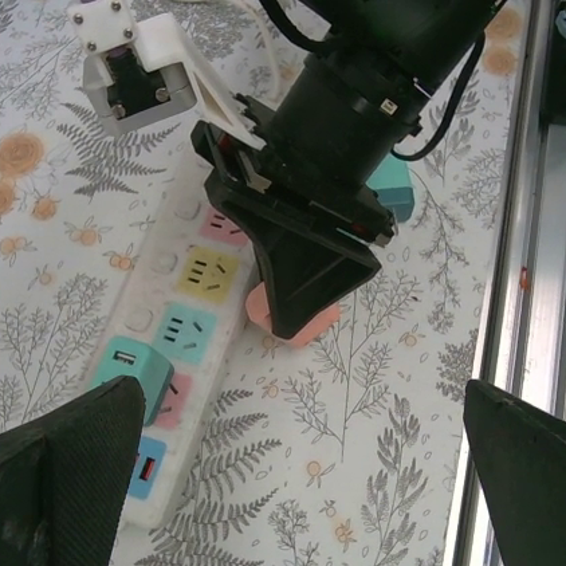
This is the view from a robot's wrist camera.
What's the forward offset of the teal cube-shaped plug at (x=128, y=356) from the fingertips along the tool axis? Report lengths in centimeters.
8.6 centimeters ahead.
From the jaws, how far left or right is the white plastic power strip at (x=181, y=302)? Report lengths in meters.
For the white plastic power strip at (x=181, y=302): 0.077 meters left.
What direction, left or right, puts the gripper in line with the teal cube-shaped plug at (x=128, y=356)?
Left, no doubt.
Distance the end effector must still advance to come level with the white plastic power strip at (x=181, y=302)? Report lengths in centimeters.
14.6 centimeters ahead.
